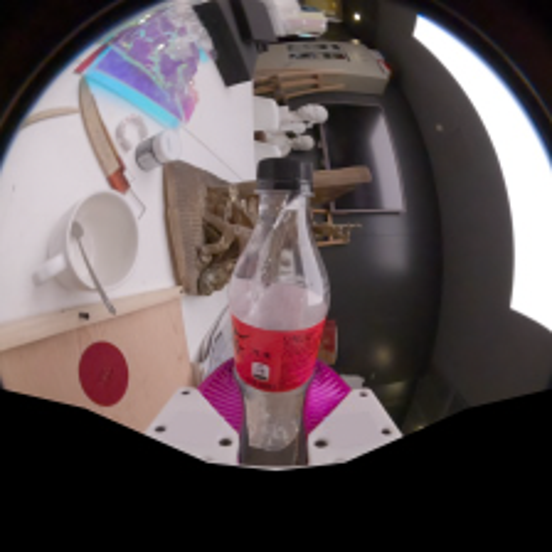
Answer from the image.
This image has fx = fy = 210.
The white mug at (94,247) and the spot at (272,220) differ in depth, and the closer of them is the spot at (272,220).
From the camera's viewpoint, the closer of the spot at (287,225) and the spot at (420,425) is the spot at (287,225).
The spot at (361,267) lies at roughly 91 inches from the camera.
